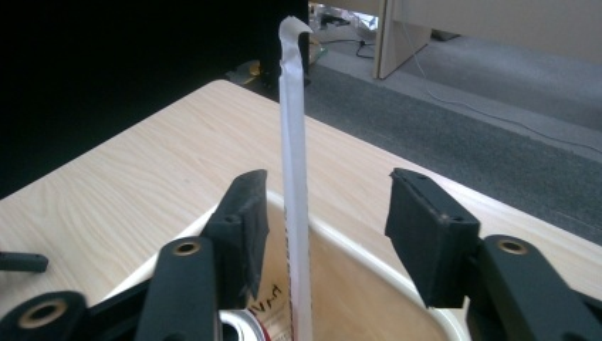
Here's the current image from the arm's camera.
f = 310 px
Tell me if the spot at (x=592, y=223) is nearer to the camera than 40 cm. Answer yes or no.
No.
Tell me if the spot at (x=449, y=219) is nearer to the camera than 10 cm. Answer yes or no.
Yes.
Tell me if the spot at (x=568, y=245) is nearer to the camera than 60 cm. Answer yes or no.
Yes.
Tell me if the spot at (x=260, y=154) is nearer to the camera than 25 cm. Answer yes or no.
No.
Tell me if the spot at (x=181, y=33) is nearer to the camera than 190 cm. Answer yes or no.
Yes.
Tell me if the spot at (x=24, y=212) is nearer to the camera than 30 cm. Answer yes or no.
No.
